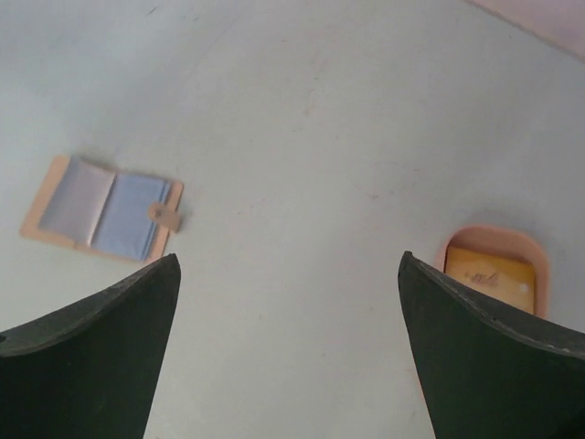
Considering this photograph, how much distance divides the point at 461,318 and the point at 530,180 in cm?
41.8

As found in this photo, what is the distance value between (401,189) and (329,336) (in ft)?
0.592

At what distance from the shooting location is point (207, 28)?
53.5 cm

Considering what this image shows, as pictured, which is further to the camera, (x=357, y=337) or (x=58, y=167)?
(x=58, y=167)

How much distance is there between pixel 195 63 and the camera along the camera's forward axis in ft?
1.701

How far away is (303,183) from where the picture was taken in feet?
1.496

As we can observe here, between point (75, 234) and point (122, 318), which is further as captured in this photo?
point (75, 234)

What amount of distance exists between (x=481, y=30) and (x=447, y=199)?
0.800ft

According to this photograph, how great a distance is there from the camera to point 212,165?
0.471 metres

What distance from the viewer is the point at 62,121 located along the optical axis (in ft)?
1.657

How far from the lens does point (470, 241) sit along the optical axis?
1.301 feet

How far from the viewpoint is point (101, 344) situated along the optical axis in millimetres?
87

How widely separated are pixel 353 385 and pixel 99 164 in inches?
15.30

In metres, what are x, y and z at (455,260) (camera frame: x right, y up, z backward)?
(0.163, -0.041, -0.393)

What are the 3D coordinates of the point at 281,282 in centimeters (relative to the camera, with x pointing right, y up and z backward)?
(-1.1, -6.7, -42.3)

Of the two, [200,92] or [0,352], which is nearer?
[0,352]

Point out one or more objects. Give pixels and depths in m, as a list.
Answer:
- peach-pink oval tray (495, 236): 0.389 m

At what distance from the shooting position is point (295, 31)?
52.4 centimetres
